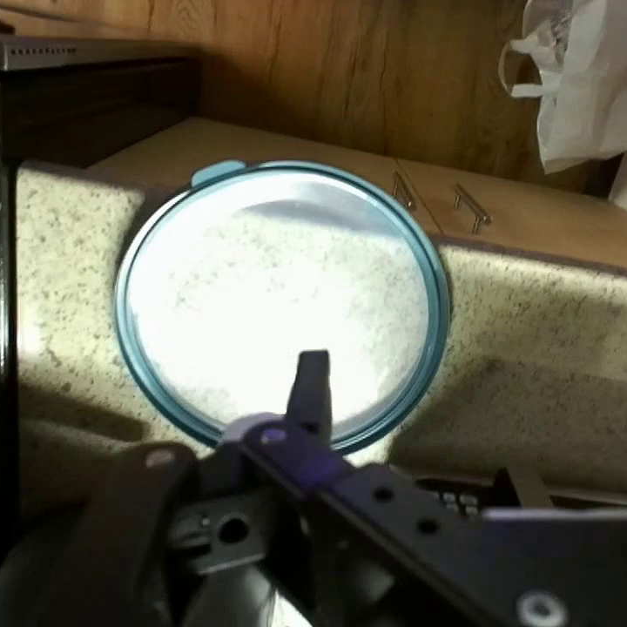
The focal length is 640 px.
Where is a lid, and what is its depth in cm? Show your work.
Pixel: (281, 264)
Opposite edges: (117, 296), (447, 313)
Apparent span = sqrt((447 - 117)**2 + (313 - 296)**2) = 330 px
Actual span ~ 29.3 cm
Distance from the camera = focal length * actual span / apparent span = 640 * 29.3 / 330 = 56.8 cm
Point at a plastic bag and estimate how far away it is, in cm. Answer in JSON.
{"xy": [598, 42], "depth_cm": 104.5}
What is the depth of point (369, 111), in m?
1.341
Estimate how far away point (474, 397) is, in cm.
65.7
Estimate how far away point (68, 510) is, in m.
0.642
